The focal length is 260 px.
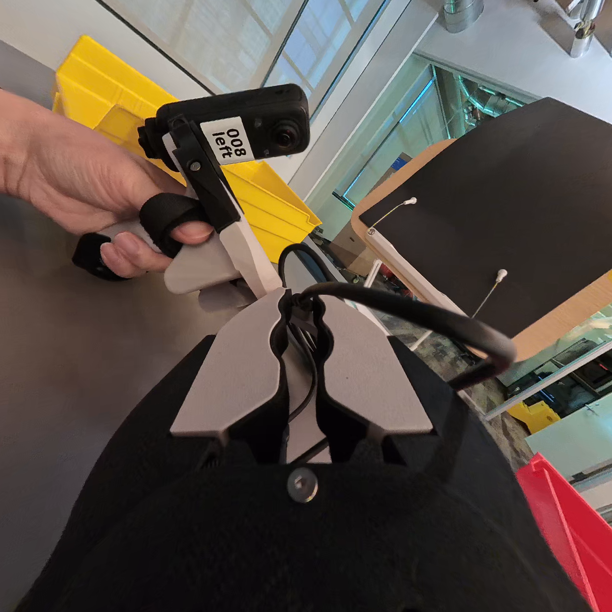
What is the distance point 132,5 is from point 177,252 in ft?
9.61

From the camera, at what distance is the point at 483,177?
1.323 feet

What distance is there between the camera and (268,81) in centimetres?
262.2

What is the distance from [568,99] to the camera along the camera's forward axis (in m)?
2.03

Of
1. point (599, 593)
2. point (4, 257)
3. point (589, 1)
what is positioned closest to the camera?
point (4, 257)

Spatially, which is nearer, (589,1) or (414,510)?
(414,510)

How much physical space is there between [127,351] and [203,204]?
0.363 ft

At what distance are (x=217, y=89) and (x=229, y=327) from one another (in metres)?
3.22

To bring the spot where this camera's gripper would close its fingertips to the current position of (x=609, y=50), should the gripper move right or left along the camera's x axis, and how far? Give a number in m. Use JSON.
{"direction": "right", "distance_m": 2.270}

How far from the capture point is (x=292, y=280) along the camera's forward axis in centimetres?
43.7

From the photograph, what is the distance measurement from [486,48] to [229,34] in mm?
2340

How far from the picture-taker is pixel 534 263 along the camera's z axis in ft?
1.12

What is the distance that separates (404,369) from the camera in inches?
3.18

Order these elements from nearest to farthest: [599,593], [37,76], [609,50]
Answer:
[599,593] < [37,76] < [609,50]

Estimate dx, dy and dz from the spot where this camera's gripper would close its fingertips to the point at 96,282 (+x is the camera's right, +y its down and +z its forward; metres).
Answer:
(-0.155, -0.011, 0.047)

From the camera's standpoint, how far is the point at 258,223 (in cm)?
35.0

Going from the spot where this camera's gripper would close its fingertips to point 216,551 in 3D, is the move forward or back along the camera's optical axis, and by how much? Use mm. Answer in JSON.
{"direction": "back", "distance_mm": 103}

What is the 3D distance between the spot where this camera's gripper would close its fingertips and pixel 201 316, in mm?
133

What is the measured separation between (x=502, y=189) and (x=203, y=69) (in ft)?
9.71

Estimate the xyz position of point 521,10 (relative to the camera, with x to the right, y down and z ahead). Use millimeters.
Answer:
(1883, -2572, 2238)

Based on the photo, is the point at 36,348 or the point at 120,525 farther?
the point at 36,348

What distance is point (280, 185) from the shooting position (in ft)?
1.54

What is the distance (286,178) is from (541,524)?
381.4cm

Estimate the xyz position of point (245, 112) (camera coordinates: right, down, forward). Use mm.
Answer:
(-42, -136, 181)

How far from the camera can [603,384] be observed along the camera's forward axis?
4190 mm

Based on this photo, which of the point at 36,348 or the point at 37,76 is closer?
the point at 36,348

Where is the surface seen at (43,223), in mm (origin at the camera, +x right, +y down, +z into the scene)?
(-204, -64, 199)
